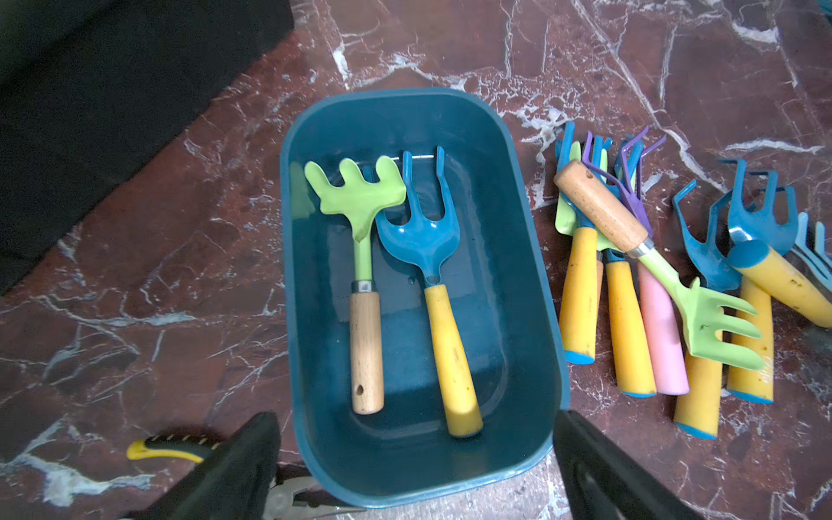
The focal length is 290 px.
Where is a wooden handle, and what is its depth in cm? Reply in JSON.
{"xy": [366, 351], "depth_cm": 20.8}
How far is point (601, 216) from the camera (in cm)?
22.9
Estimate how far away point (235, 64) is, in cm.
26.4
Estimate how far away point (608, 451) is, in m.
0.073
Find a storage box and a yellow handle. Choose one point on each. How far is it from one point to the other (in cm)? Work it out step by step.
Storage box: pixel (509, 224), depth ≈ 22.1 cm
Yellow handle: pixel (453, 360), depth ≈ 20.9 cm
Offset in the image plane ≈ 10.2 cm
Depth offset = 22.1 - 20.9 = 1.2 cm
Distance = √(offset in the image plane² + depth offset²) = √(10.2² + 1.2²) = 10.3 cm
